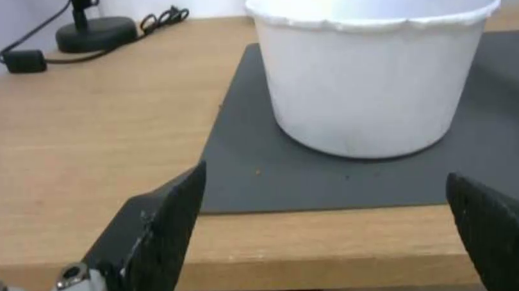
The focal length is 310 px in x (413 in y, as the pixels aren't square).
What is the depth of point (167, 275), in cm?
9.6
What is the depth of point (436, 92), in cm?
25.2
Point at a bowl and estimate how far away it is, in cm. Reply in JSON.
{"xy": [371, 66], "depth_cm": 22.9}
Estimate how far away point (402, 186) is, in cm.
25.4
